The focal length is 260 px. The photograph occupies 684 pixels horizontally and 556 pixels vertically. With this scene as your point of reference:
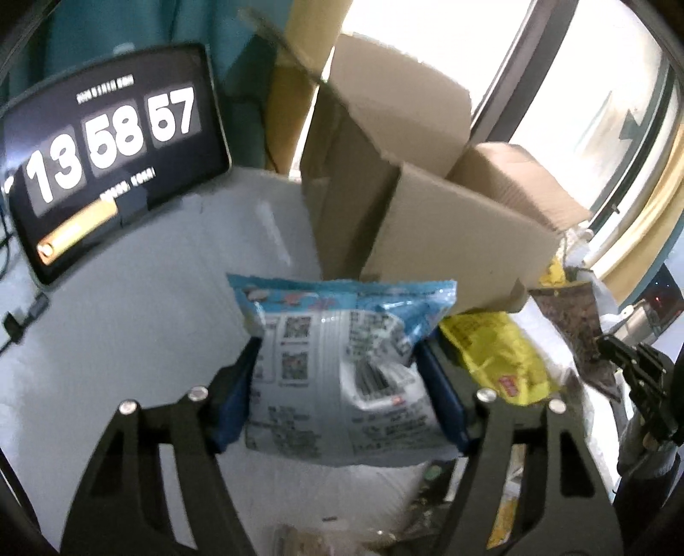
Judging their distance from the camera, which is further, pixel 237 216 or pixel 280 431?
pixel 237 216

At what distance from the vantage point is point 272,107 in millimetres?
290

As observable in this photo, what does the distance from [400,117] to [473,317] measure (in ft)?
0.933

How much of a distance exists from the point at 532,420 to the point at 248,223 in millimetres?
270

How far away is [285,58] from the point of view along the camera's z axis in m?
0.230

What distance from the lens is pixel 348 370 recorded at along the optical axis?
87mm

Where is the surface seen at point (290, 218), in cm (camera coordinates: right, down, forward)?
(-5.6, -6.4, 28.2)

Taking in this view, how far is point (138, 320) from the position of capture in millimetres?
153

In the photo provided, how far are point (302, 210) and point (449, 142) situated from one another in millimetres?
268

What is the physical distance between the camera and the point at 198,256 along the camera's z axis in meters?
0.208

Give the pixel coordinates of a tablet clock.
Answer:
(111, 158)

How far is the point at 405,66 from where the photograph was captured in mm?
292

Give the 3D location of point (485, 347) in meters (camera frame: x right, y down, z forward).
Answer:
(0.118, 0.057, 0.187)

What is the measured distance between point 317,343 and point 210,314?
0.128 m

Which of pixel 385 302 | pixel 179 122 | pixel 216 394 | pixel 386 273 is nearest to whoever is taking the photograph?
pixel 216 394

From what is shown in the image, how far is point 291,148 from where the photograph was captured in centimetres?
34.7

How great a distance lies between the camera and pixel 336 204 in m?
0.212

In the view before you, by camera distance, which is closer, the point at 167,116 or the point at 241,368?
the point at 241,368
